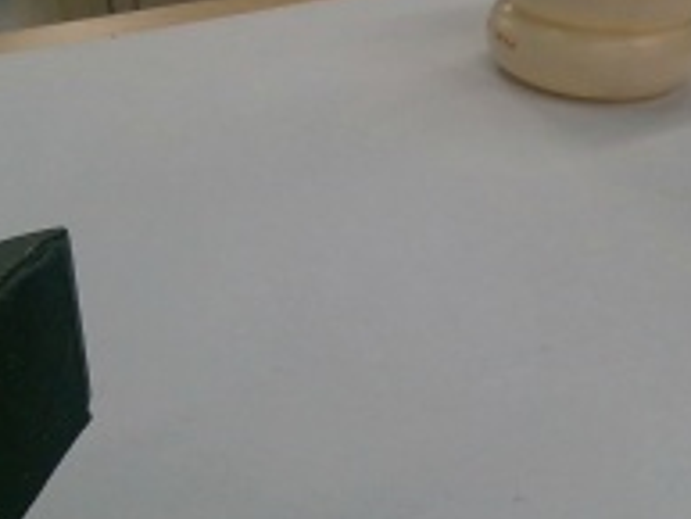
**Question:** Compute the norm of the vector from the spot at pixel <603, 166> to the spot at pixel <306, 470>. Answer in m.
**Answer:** I'd say 0.185 m.

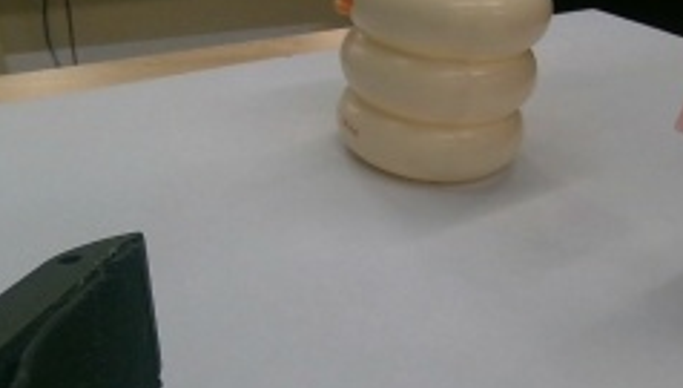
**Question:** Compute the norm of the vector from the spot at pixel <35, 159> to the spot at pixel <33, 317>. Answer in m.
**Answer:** I'd say 0.288 m.

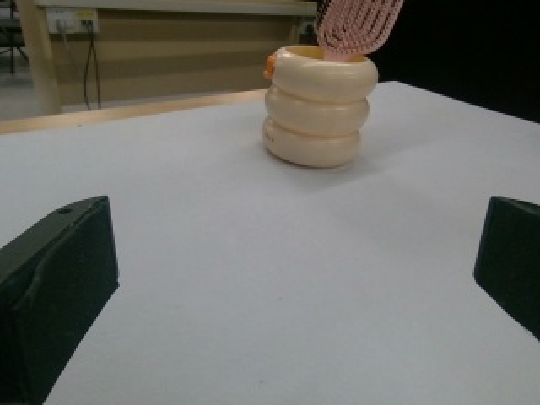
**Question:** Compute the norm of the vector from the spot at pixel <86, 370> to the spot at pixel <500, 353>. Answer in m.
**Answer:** I'd say 0.210 m.

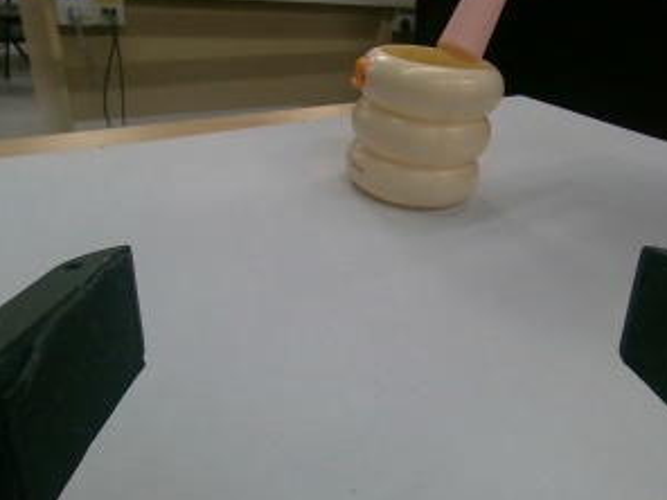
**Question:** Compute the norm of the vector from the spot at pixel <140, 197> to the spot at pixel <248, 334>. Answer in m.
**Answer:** I'd say 0.159 m.

